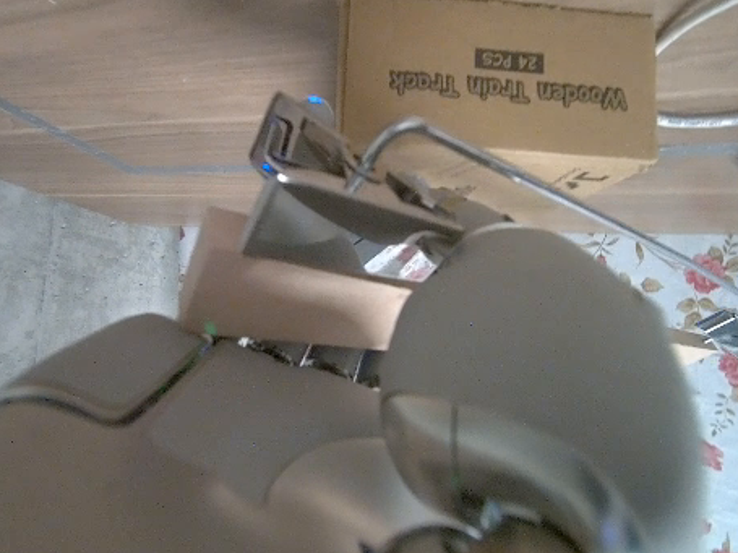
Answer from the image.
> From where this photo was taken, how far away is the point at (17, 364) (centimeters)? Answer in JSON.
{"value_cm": 46.7}
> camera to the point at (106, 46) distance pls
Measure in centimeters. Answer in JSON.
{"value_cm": 20.3}
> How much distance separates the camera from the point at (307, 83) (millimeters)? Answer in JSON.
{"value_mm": 234}
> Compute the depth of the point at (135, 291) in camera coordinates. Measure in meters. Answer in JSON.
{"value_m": 0.672}
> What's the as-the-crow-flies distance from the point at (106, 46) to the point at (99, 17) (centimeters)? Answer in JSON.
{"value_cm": 2.3}
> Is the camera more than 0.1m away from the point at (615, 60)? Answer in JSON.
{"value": true}
